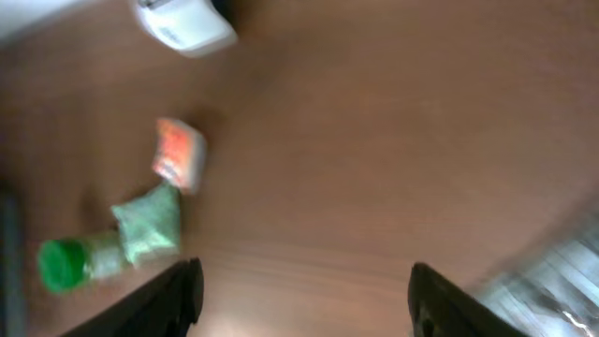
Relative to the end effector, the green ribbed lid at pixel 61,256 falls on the left.
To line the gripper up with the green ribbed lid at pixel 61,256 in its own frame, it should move 11.7 inches to the left and 7.4 inches down.
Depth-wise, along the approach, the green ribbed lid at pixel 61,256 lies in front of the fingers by 8.8 inches.
